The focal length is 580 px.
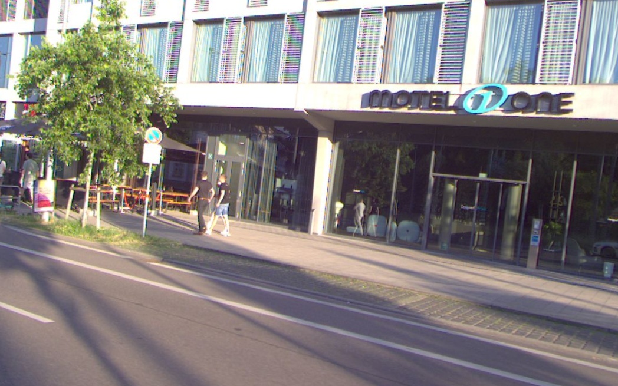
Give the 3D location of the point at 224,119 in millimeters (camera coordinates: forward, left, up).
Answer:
(24859, 3603, 3017)

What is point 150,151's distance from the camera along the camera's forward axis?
49.8 feet

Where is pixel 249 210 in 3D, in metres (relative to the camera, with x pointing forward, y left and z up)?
(28.72, 2.92, -0.83)

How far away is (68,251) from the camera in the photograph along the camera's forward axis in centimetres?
1216

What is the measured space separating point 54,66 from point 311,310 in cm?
959

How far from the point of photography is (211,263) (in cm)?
1299

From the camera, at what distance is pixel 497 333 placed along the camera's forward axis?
901 cm

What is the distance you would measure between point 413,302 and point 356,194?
21.0m

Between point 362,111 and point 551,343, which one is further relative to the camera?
point 362,111

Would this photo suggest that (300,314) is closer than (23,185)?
Yes

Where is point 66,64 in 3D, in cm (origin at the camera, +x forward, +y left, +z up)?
(1396, 578, 294)

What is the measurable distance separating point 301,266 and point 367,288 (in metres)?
2.22

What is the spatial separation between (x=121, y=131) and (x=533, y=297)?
10717 mm

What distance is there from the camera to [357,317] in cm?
896

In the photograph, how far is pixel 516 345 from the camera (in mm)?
8437

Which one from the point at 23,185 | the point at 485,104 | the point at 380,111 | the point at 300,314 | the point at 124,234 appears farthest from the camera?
the point at 23,185

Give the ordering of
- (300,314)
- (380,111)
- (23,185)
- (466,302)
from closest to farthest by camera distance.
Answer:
(300,314) < (466,302) < (380,111) < (23,185)

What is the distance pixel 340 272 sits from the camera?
13.1 meters

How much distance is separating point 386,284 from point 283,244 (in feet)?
18.4

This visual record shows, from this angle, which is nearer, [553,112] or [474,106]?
[553,112]

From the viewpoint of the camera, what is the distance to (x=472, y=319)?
32.4 ft

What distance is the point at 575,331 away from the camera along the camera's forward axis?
9775 mm

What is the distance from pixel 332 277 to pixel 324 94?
8489 millimetres
